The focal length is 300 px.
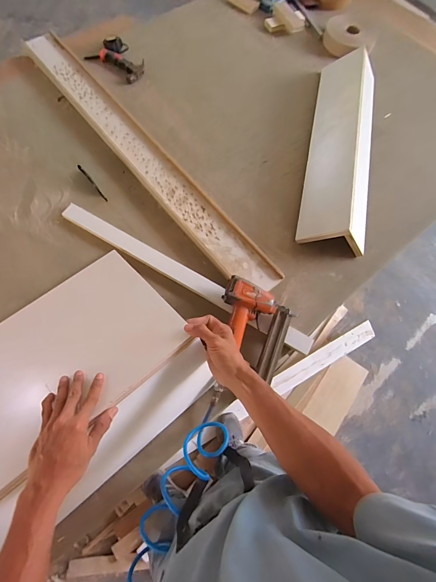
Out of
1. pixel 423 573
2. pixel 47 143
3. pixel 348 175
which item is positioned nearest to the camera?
pixel 423 573

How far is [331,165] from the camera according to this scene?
0.83 meters

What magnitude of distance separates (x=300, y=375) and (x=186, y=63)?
1.35m

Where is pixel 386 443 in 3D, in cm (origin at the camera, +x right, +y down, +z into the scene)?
(79.7, 72.1, 141.5)

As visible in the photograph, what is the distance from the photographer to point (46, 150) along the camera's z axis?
883 millimetres

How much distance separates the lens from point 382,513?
11.97 inches

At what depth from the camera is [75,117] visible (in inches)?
37.15

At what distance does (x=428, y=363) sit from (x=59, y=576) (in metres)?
1.88

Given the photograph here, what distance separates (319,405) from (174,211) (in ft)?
3.74

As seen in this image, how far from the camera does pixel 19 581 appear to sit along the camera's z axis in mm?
323

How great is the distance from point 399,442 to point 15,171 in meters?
1.88

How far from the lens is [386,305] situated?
163.6 cm

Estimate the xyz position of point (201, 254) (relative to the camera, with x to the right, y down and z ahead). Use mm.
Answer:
(-43, -96, 787)

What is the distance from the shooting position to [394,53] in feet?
3.40

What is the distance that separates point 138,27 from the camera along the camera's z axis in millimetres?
1115

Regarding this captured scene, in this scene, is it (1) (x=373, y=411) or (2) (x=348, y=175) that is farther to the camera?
(1) (x=373, y=411)

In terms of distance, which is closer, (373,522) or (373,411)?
(373,522)

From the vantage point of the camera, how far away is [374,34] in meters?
1.10

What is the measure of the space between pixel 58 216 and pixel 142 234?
234mm

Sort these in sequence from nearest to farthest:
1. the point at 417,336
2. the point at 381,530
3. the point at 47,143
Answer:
the point at 381,530 < the point at 47,143 < the point at 417,336

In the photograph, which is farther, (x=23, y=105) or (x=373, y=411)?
(x=373, y=411)

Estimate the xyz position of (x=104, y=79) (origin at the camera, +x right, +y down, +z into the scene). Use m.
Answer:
(-0.376, -0.699, 0.986)

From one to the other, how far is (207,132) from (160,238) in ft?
1.36
